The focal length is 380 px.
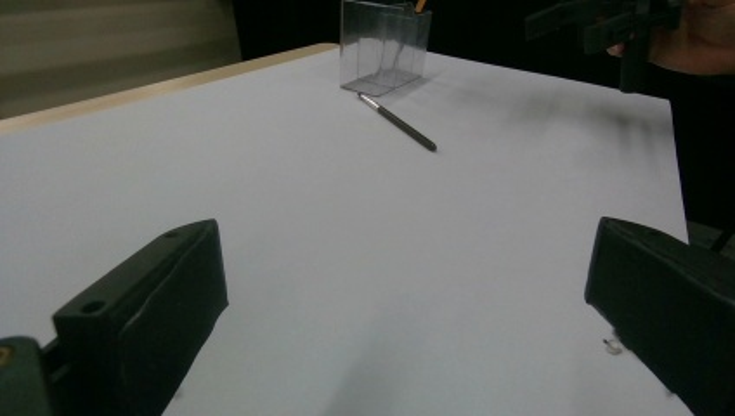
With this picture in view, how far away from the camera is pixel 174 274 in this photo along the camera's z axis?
7.3cm

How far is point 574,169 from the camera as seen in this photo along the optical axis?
1.115 feet

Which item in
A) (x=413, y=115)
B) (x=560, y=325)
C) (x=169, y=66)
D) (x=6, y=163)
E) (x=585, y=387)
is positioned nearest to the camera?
(x=585, y=387)

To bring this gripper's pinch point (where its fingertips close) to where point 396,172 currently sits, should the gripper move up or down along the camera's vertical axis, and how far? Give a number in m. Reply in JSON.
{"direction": "up", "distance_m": 0.037}

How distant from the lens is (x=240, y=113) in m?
0.39

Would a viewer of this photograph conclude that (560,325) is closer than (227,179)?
Yes

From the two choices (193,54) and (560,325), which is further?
(193,54)

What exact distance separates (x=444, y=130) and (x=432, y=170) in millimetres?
87

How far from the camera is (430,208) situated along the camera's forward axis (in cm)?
27.3

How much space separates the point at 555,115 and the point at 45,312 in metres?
0.49

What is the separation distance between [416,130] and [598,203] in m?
0.17

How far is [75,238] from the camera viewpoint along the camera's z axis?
0.22 meters

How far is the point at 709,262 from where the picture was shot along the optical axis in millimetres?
70

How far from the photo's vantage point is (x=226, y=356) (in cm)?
16.7

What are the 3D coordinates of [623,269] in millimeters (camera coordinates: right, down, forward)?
(55, 13, 81)

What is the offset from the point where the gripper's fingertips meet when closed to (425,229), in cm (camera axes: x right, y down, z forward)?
(2.9, 0.7, 13.9)

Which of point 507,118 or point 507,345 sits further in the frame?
point 507,118

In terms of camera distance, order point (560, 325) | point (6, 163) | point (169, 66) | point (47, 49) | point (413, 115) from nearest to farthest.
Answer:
1. point (560, 325)
2. point (6, 163)
3. point (413, 115)
4. point (47, 49)
5. point (169, 66)

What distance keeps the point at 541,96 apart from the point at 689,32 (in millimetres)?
155

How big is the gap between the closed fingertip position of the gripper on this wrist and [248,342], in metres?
0.10

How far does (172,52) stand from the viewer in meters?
1.53

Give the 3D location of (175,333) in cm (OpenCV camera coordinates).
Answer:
(-3.7, 2.4, 7.3)

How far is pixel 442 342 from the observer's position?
0.18 metres

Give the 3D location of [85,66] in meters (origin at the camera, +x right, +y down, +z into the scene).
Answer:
(-0.986, -0.495, 1.302)

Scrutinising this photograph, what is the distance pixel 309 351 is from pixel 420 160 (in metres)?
0.21

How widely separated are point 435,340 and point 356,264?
0.210 feet

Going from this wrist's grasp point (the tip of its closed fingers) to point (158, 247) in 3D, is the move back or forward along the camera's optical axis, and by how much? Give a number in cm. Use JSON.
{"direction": "back", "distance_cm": 3.6}
